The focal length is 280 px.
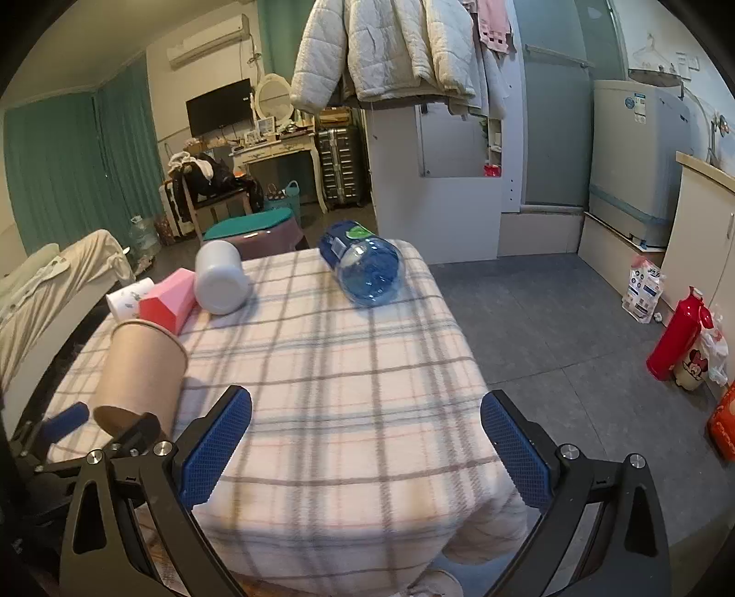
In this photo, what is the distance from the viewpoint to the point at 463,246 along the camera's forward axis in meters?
1.32

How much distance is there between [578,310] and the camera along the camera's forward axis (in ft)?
3.20

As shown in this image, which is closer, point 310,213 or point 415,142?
point 415,142

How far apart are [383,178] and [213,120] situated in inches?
87.55

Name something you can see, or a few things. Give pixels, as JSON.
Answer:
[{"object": "red flask", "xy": [680, 335]}]

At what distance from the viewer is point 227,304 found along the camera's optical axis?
1.033 feet

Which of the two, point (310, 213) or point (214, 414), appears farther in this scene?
point (310, 213)

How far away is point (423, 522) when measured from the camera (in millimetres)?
129

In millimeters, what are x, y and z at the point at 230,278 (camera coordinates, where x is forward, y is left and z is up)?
(302, 160, 35)

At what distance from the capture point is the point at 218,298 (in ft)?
1.00

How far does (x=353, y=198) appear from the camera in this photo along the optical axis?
2.26 meters

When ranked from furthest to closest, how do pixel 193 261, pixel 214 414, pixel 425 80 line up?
pixel 193 261 > pixel 425 80 > pixel 214 414

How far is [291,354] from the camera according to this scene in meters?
0.26

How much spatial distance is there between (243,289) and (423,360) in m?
0.23

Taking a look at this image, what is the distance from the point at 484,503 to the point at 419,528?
4.2 cm

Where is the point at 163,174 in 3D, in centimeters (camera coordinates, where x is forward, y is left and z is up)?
(233.1, 231.6, 152.9)

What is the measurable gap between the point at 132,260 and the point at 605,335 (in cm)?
360.5

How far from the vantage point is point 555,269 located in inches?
49.09
